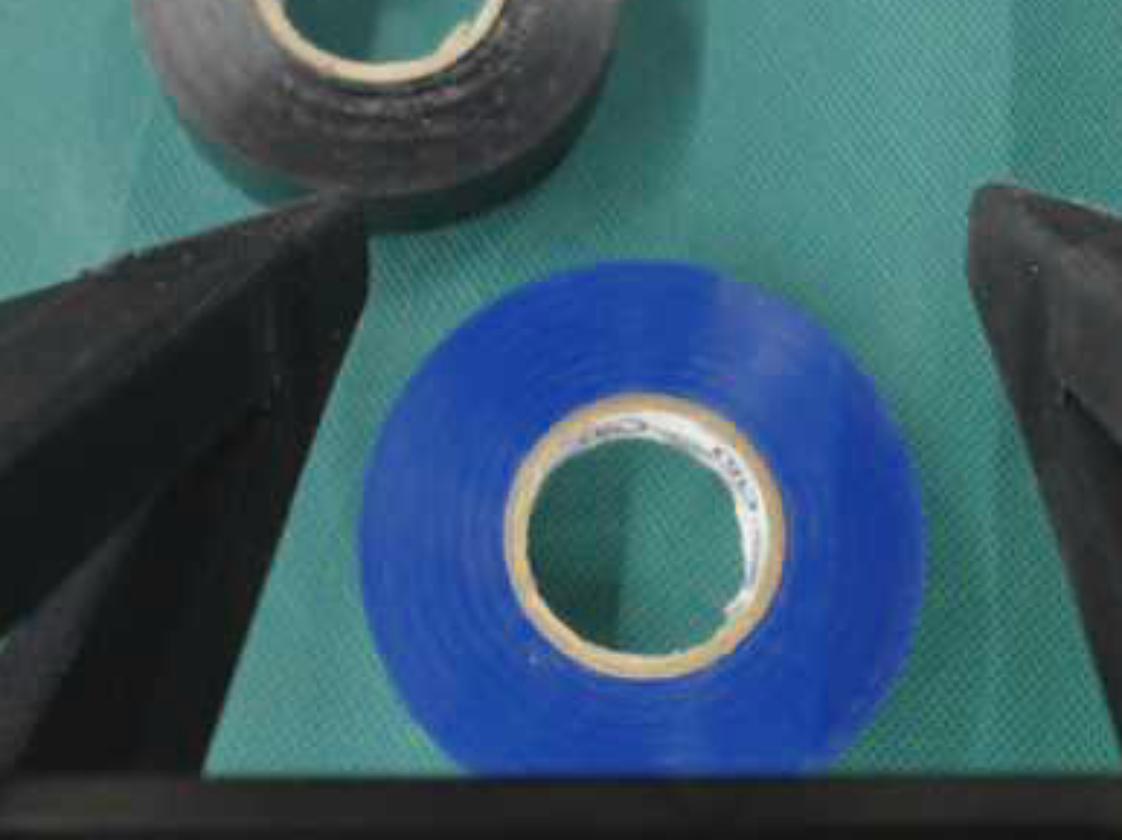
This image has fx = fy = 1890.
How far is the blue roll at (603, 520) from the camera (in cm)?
24.7
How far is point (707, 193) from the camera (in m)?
0.282
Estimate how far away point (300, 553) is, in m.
0.259
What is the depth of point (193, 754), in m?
0.122
